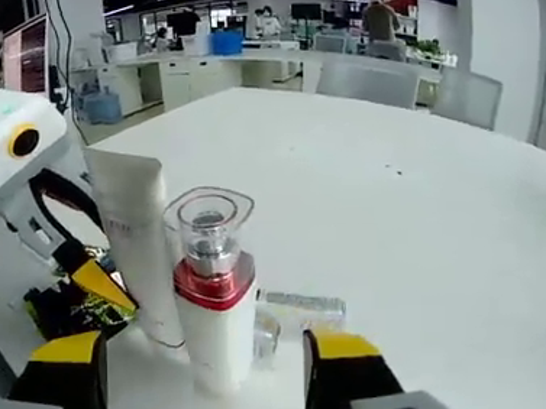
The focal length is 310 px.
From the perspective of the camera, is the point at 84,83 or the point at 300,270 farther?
the point at 84,83

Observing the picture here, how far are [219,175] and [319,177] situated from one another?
0.568ft

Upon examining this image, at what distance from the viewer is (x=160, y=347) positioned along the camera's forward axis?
0.770ft

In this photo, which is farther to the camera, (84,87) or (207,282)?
(84,87)

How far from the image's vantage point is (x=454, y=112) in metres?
1.470

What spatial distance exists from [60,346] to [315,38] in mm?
3934

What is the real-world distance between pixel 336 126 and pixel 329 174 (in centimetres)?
28.6

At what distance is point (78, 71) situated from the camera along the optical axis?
3229 mm

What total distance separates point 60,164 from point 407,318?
1.131ft

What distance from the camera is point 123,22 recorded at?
176.71 inches

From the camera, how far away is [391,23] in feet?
10.344

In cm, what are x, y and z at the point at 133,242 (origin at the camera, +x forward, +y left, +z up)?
(16.1, 7.9, -2.2)

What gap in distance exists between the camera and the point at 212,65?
2558mm

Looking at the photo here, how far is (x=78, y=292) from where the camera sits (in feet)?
0.890

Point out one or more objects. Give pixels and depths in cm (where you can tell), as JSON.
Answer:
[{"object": "white table", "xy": [426, 229], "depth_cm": 39.8}, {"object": "red-collared clear-capped pump bottle", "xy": [215, 298]}, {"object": "tube", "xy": [136, 240], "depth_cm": 16.0}, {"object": "small bottle", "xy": [303, 311], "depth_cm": 25.6}]

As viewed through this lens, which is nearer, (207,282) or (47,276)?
(207,282)

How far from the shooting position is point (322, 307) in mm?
258

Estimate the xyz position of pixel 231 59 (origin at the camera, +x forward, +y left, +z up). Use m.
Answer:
(2.497, 0.328, 1.293)
